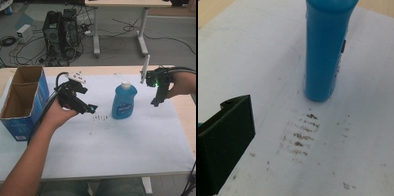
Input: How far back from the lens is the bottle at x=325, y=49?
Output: It's roughly 7.6in from the lens.
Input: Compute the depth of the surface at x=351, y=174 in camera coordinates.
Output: It's 8.8in away.
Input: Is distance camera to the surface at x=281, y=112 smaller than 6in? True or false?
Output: false
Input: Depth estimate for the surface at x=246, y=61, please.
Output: Estimated at 12.7in.
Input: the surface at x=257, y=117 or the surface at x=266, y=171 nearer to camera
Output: The surface at x=266, y=171 is closer.
